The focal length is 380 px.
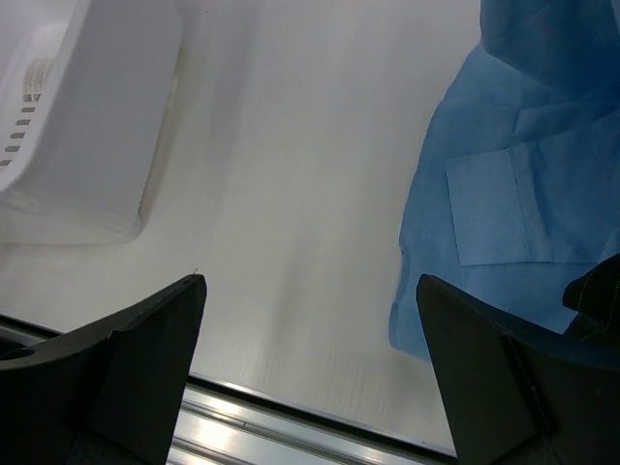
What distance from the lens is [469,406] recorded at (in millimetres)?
104

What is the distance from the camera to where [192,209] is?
400 mm

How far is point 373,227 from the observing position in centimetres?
36.3

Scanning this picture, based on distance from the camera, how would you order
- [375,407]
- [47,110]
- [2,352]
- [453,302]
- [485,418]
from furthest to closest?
[2,352] → [375,407] → [47,110] → [453,302] → [485,418]

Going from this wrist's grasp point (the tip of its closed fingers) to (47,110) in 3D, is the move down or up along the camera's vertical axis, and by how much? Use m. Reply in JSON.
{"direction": "up", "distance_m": 0.103}

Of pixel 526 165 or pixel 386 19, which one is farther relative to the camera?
pixel 386 19

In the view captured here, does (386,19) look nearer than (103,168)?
No

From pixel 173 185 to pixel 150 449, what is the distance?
1.145ft

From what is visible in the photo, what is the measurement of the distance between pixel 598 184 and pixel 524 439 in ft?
1.07

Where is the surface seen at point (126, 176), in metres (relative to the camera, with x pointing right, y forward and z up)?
(-0.177, 0.357, 0.057)

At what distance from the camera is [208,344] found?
1.147 feet

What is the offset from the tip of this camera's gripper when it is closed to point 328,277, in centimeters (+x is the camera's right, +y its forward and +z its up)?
(1.6, 20.5, -1.9)

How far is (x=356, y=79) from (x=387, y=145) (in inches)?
3.64

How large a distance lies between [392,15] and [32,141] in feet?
1.31

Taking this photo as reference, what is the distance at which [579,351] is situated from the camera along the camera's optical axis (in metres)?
0.08

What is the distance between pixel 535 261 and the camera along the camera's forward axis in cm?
31.5

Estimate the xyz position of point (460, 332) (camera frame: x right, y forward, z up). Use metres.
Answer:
(0.042, 0.109, -0.028)

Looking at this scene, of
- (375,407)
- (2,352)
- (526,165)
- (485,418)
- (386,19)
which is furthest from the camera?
(386,19)

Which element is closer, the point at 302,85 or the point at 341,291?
the point at 341,291

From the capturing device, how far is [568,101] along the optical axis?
34.7 cm

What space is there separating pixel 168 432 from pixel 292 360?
0.23 m

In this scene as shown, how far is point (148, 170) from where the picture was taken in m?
0.40

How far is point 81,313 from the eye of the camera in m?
0.38

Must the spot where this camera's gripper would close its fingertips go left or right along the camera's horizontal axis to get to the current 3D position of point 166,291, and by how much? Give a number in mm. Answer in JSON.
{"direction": "left", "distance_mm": 48}

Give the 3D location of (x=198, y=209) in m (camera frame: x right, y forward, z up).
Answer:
(-0.122, 0.399, 0.028)

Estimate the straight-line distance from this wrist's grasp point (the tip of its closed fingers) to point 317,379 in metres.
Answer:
0.20

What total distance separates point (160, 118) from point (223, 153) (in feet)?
0.26
